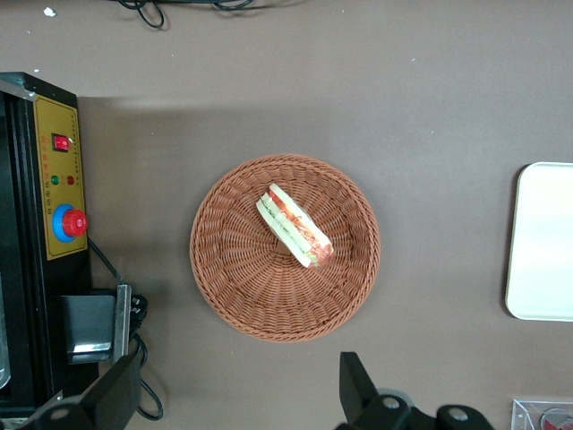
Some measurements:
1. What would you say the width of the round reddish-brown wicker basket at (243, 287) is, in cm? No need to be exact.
About 29 cm.
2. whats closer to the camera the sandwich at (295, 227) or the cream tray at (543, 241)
The sandwich.
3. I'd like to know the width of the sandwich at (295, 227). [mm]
About 52 mm.
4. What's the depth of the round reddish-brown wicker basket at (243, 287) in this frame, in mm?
About 580 mm.
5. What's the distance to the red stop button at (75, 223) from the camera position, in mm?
About 516 mm.
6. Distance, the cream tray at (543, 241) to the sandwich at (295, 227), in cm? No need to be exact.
About 43 cm.
